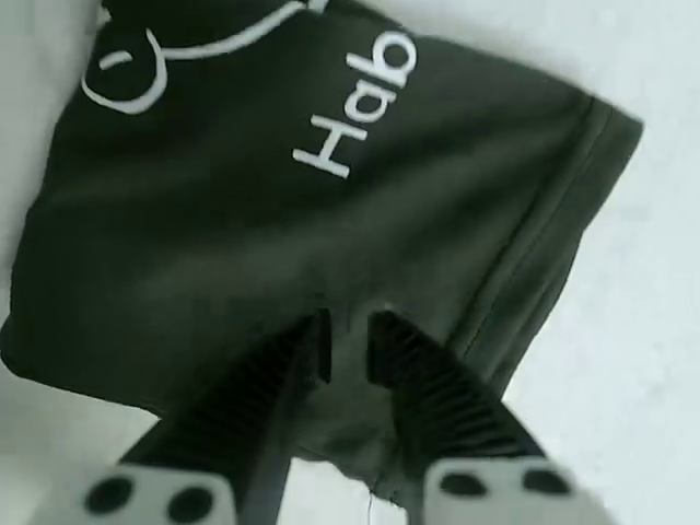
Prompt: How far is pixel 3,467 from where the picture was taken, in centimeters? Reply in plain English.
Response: In camera coordinates, pixel 3,467 has a depth of 20.6 centimeters.

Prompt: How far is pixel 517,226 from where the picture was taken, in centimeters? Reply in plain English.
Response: In camera coordinates, pixel 517,226 has a depth of 17.3 centimeters.

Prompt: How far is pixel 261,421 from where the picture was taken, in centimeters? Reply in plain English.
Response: In camera coordinates, pixel 261,421 has a depth of 9.6 centimeters.

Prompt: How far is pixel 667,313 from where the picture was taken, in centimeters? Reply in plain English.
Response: In camera coordinates, pixel 667,313 has a depth of 20.2 centimeters.

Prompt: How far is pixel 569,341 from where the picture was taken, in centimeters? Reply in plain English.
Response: In camera coordinates, pixel 569,341 has a depth of 20.3 centimeters.

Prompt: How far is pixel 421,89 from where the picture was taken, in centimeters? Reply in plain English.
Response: In camera coordinates, pixel 421,89 has a depth of 16.1 centimeters.

